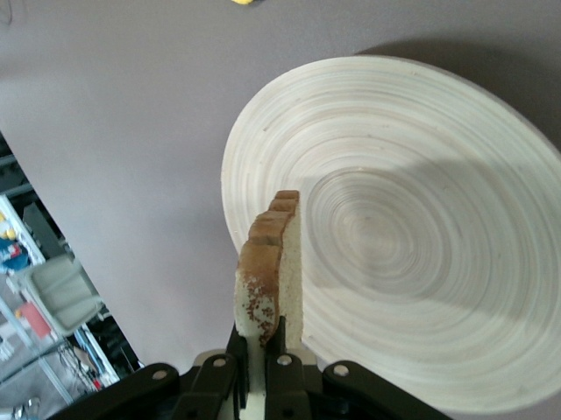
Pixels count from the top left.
From the camera, how far is the plate @ (421,245), in mm?

The camera is 258 millimetres from the plate @ (421,245).

Depth-wise, pixel (101,127) or the toast @ (271,271): which comes first?

The toast @ (271,271) is nearer.

Give me the depth of pixel (331,186). Give it in mm.

288 millimetres from the camera.

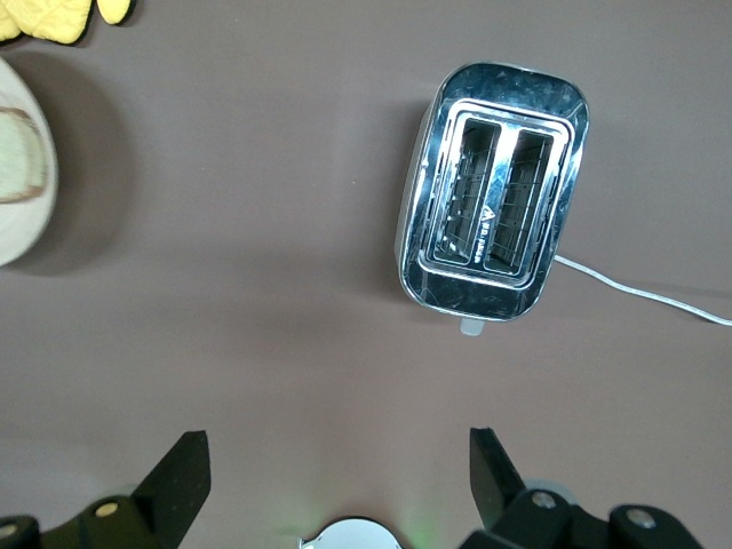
From the camera, how far is the toaster @ (492,189), in mm?

The camera is 432 millimetres from the toaster @ (492,189).

Give me the depth of pixel (475,31). Give it in mm.

573 millimetres from the camera.

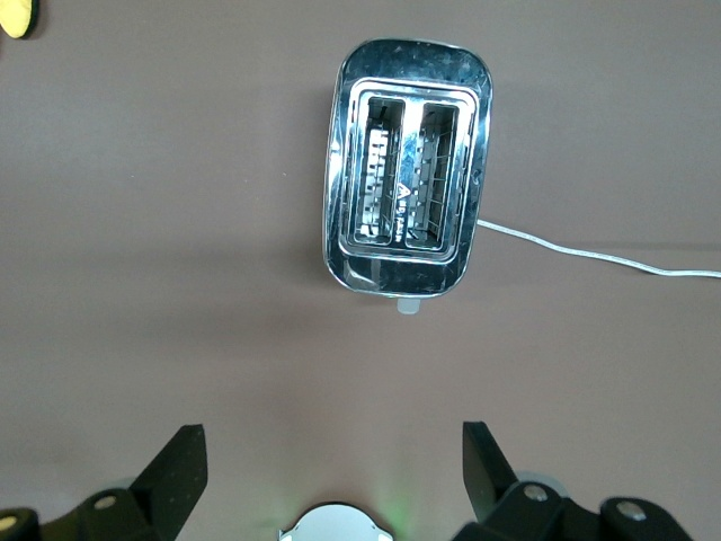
From the camera, how far is pixel (220,116), in mm?

The camera is 585 millimetres from pixel (220,116).

Give me the depth of pixel (303,435). Give it in mm.

685 millimetres from the camera.

